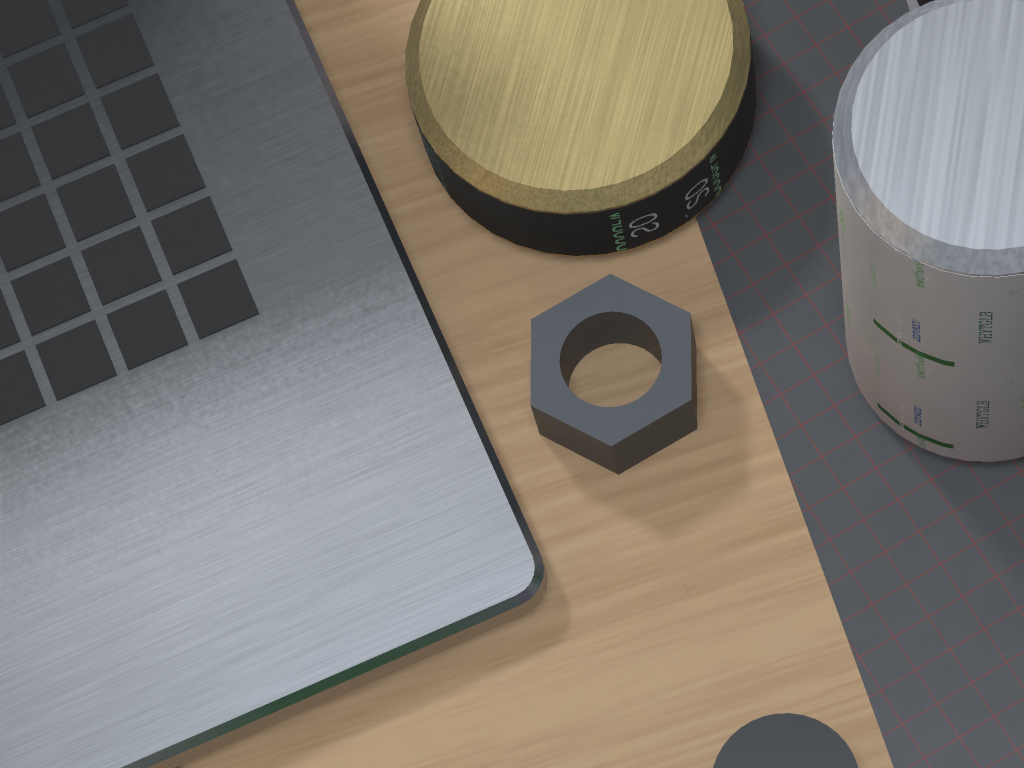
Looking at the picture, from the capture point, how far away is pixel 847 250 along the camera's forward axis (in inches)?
28.78

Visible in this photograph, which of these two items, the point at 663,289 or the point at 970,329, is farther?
the point at 663,289

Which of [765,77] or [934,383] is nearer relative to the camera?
[934,383]

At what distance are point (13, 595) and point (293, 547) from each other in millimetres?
69

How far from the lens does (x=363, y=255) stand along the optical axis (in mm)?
824

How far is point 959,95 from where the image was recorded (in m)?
0.700

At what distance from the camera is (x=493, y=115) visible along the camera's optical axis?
80.8 centimetres

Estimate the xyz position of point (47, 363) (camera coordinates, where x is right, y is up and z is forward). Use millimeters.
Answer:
(-114, 5, 823)

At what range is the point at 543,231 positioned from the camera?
0.814 metres

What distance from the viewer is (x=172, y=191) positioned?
836mm

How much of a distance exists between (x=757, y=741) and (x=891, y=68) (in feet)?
0.529

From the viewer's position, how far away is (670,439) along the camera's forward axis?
0.806 meters

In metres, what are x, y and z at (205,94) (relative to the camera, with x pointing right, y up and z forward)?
(-0.078, 0.073, 0.846)

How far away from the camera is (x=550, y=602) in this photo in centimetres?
79.8

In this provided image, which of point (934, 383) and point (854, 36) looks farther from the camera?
point (854, 36)

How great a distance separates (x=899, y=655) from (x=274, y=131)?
0.205 metres

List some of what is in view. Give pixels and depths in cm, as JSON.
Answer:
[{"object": "nut", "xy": [591, 330], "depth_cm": 80.9}]

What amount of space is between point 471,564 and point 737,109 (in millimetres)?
127
